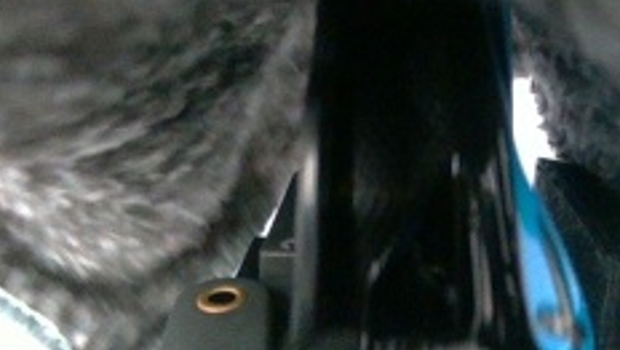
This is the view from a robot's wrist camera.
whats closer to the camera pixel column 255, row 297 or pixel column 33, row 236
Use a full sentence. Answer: Of pixel column 255, row 297 and pixel column 33, row 236, nearest the camera position is pixel column 255, row 297.
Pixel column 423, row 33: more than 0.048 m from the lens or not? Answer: yes
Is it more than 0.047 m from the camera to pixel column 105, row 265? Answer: yes
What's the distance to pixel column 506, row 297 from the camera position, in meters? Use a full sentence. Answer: From the viewpoint of this photo, pixel column 506, row 297 is 0.063 m away.
